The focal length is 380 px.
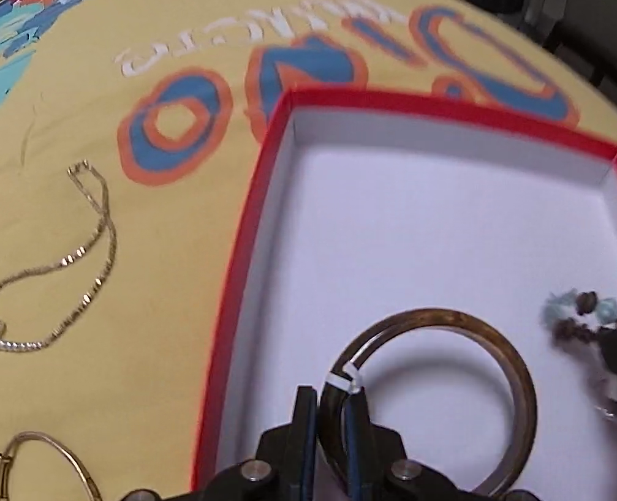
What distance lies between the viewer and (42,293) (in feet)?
0.53

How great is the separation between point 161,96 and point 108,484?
247 millimetres

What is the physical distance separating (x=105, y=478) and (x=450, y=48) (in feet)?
1.23

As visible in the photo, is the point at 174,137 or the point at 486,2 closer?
the point at 174,137

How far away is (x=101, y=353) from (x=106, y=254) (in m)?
0.05

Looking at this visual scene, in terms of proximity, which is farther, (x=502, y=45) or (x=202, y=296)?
(x=502, y=45)

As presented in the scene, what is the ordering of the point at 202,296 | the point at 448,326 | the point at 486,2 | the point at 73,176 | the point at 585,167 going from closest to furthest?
the point at 448,326, the point at 202,296, the point at 585,167, the point at 73,176, the point at 486,2

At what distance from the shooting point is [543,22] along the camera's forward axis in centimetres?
119.6

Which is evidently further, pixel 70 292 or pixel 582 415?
pixel 70 292

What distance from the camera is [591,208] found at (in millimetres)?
181

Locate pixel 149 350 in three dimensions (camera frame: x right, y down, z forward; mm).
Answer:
(-68, 40, 145)

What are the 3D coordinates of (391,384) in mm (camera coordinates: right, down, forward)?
(31, 51, 135)

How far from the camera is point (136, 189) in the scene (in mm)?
196

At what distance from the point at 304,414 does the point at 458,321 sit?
0.197 feet

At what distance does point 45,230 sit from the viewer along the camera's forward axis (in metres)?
0.18

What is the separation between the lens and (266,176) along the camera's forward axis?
0.530 ft

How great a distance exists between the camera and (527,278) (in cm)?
15.8

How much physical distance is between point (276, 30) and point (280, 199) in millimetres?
215

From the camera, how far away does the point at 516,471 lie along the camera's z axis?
96 mm

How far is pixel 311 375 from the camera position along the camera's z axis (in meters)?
0.14

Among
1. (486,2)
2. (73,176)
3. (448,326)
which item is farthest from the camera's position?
(486,2)

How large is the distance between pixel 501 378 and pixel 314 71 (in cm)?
21.9

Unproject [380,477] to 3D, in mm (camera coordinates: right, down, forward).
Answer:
(15, 48, 68)
